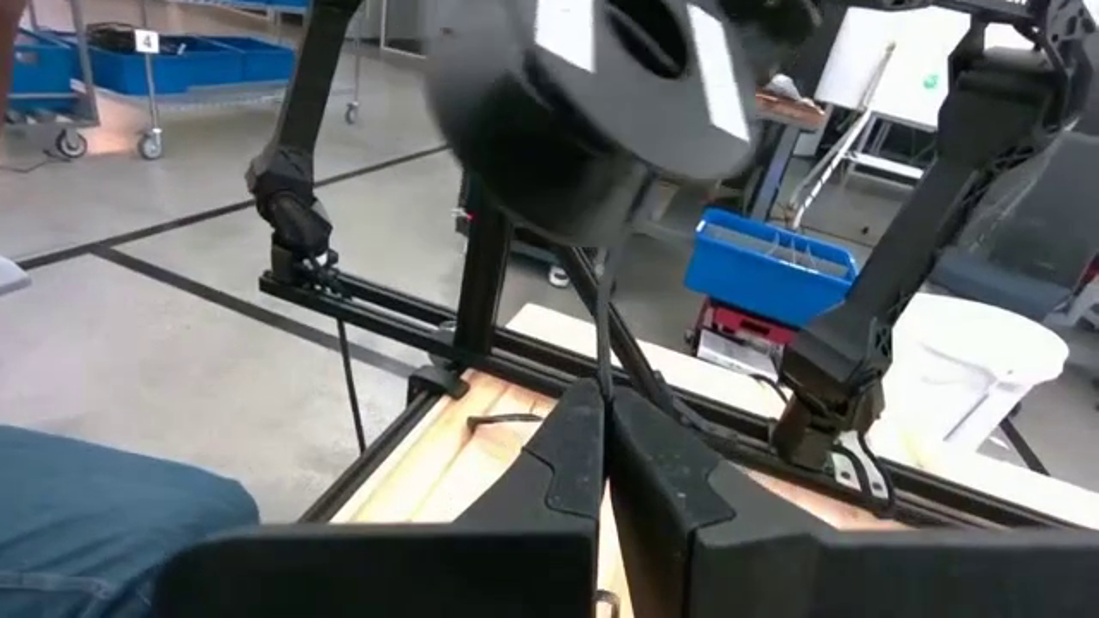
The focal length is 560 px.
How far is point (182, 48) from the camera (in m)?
3.157
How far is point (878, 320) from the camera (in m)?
0.481
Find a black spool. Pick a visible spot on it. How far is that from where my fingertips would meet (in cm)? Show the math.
Where the fingertips would meet: at (606, 406), depth ~ 10.9 cm
Black spool: at (586, 148), depth ~ 10.4 cm
Forward = object depth - fingertip depth = 10.4 - 10.9 = -0.5 cm
Right of the fingertips ~ -0.4 cm
Down from the fingertips ~ -4.9 cm
Straight-line distance = sqrt(forward**2 + right**2 + down**2) = sqrt((-0.5)**2 + (-0.4)**2 + (-4.9)**2) = 4.9 cm
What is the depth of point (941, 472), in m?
0.615
